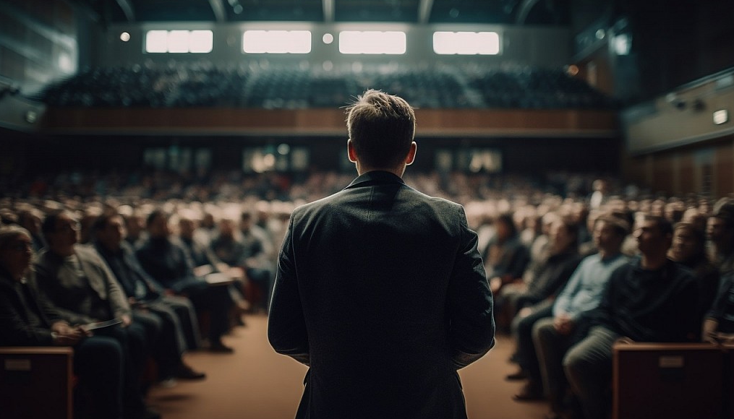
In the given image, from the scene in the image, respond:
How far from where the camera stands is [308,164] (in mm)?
14038

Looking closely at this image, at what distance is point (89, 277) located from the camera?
2.79 m

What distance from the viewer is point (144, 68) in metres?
14.7

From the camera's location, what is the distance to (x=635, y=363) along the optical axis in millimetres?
2306

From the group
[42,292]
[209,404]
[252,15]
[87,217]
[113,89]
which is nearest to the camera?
[42,292]

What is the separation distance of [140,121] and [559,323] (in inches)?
460

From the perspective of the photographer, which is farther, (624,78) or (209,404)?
(624,78)

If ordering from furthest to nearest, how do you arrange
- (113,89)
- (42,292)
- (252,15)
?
(252,15), (113,89), (42,292)

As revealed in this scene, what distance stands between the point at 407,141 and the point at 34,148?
14.0 metres

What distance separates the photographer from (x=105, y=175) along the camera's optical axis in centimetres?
1249

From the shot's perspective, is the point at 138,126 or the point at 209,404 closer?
the point at 209,404

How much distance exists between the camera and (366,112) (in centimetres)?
100

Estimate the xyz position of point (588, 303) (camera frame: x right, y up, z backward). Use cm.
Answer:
(123, -52, -293)

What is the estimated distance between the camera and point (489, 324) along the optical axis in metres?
0.98

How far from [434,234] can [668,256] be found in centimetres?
233

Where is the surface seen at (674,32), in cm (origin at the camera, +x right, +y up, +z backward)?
(631, 364, -1092)

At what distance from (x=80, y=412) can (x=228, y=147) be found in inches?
477

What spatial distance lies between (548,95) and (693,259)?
35.8ft

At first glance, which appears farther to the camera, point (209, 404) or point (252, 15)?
point (252, 15)

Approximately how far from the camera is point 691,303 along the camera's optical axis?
7.92 feet

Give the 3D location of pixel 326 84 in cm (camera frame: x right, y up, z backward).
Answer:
(-105, 325, -1378)

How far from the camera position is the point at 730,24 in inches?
372

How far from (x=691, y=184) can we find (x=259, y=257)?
8513mm
